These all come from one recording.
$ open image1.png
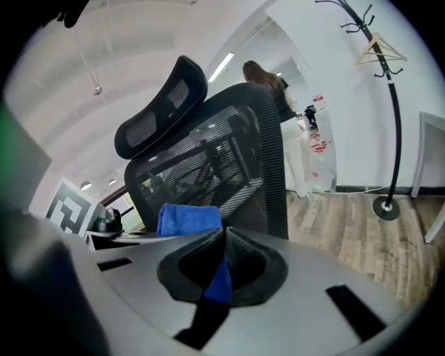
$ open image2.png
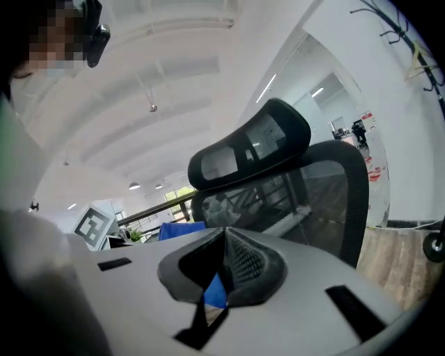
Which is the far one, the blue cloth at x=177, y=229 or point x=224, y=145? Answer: point x=224, y=145
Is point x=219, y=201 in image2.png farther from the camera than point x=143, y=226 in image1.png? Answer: no
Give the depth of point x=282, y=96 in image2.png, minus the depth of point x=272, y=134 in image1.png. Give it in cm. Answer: 241.0cm
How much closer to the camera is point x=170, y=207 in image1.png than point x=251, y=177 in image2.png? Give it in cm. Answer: 12.3cm
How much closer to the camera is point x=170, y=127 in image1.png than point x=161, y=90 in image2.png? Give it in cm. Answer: 174.0cm
